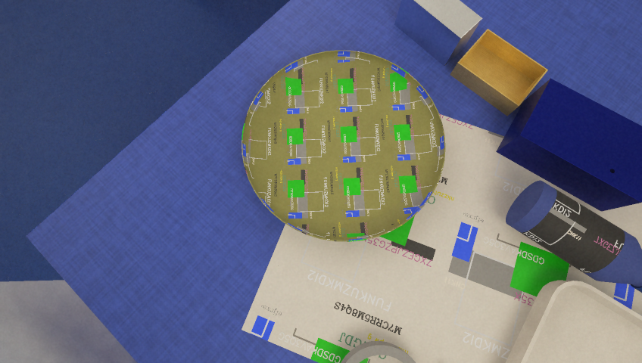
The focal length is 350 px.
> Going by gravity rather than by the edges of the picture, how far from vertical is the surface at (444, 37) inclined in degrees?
0
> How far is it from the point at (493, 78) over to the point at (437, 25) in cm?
11.0
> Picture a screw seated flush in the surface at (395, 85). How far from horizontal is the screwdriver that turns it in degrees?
63
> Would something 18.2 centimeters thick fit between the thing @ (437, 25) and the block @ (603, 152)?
no
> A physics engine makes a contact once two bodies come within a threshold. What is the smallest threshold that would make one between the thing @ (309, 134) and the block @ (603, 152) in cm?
7.2
